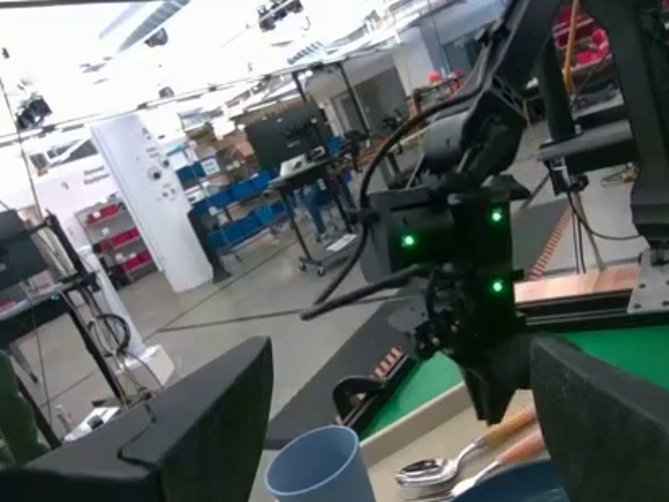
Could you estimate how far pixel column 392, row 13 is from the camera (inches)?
Somewhere near 207.7 in.
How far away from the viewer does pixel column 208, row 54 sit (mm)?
It's about 5345 mm away.
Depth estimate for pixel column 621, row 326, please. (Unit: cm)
68.0 cm.
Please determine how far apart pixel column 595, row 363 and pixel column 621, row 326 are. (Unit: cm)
Best guess: 68.7 cm.
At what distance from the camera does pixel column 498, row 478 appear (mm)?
462 mm, roughly.
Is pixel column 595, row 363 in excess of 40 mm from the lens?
Yes.
